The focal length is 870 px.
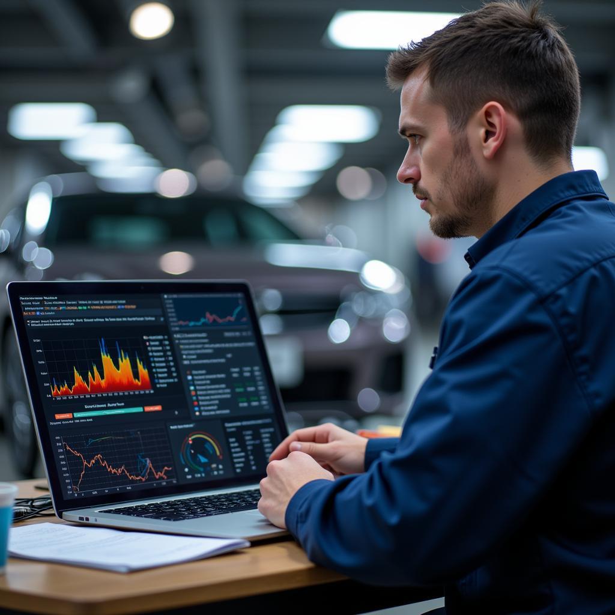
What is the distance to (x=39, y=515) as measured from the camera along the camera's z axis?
4.89 feet

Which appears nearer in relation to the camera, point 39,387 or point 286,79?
point 39,387

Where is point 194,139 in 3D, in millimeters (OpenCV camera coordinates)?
(-2031, -3011, 15523)

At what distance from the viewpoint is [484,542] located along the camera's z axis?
1.06 meters

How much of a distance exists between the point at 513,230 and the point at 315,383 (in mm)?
3041

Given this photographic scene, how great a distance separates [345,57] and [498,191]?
9.13 metres

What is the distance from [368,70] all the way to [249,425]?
958cm

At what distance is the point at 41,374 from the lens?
1.49m

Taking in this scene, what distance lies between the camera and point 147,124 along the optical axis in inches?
573

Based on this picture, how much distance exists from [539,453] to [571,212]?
0.38m

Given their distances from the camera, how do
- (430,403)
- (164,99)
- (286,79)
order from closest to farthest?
(430,403) → (286,79) → (164,99)

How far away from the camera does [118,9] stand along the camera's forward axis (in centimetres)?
890

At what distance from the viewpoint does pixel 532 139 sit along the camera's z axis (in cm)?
133

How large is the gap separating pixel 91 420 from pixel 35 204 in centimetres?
357

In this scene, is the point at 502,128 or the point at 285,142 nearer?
the point at 502,128

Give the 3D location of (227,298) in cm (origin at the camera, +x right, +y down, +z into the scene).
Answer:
(-17, -2, 182)

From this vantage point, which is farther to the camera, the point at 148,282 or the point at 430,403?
the point at 148,282

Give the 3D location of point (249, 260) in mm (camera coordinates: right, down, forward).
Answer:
(-306, -249, 4562)

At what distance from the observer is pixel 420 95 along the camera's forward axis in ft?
4.76

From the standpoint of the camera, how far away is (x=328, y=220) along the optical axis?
2906 cm

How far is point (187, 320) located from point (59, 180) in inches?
145

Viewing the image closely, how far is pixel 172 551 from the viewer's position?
45.2 inches

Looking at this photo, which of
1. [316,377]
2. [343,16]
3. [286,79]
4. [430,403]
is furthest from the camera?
[286,79]
